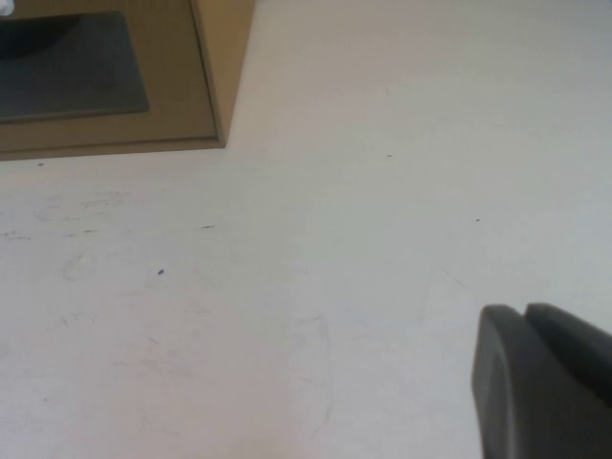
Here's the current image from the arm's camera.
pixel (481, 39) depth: 54.4 cm
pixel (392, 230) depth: 34.8 cm
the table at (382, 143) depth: 42.4 cm
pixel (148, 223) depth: 38.1 cm
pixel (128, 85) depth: 41.4 cm
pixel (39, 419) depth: 27.2 cm
